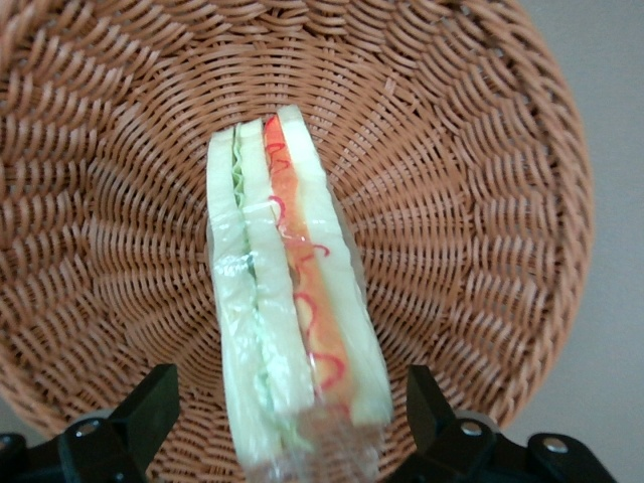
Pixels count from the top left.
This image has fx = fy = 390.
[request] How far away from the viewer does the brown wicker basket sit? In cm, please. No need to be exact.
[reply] 21
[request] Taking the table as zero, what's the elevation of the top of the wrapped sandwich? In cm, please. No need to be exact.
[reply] 13
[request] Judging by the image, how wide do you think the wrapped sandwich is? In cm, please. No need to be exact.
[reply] 5
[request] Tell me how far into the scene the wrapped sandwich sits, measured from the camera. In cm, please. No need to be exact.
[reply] 12
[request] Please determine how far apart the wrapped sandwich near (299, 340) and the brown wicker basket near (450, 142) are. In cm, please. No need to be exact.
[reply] 14
